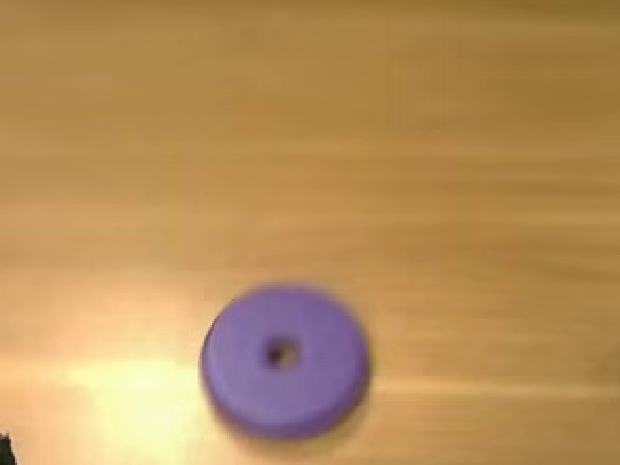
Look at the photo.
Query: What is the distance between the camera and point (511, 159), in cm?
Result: 44.3
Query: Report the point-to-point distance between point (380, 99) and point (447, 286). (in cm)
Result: 14.7
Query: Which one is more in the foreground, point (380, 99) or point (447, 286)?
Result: point (447, 286)
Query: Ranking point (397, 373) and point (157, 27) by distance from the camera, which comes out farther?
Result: point (157, 27)
